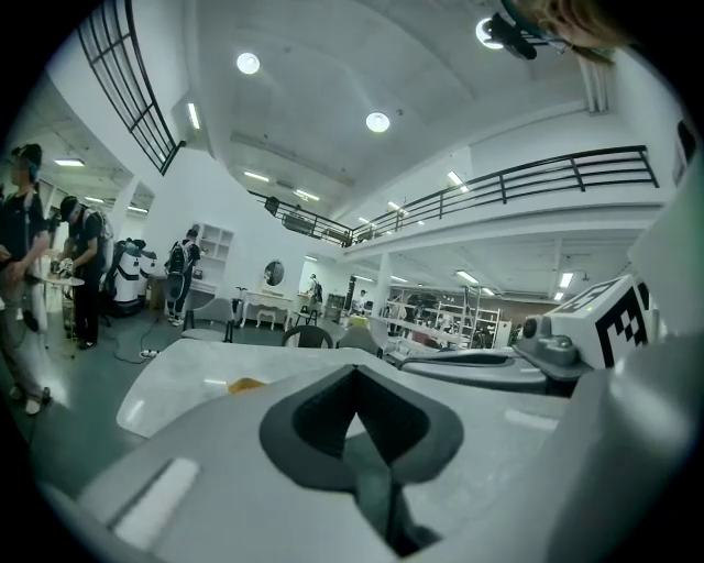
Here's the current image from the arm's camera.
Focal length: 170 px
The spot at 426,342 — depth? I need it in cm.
approx. 333.3 cm
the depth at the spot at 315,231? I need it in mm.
approx. 5765 mm
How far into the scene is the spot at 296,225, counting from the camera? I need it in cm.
approx. 530.8 cm
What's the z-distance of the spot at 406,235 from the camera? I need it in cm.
approx. 335.4 cm
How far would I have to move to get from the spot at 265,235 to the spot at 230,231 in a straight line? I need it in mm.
approx. 767 mm
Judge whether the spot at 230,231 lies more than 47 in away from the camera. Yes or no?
yes
